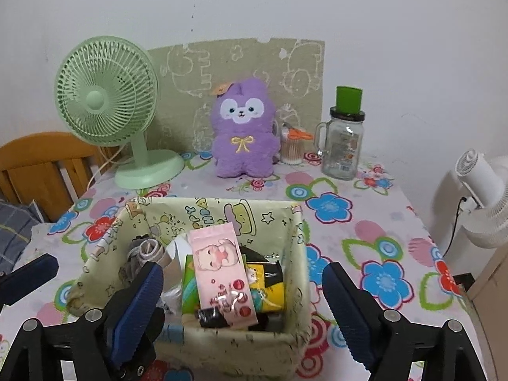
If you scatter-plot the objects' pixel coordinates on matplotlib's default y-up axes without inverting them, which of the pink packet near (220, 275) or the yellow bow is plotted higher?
the pink packet
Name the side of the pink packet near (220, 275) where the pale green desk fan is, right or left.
left
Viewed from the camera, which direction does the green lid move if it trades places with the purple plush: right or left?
left
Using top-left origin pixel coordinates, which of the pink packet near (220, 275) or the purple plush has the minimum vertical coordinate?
the purple plush
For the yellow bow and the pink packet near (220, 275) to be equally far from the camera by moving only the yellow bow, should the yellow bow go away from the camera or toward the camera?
toward the camera
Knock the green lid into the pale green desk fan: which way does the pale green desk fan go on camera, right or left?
left
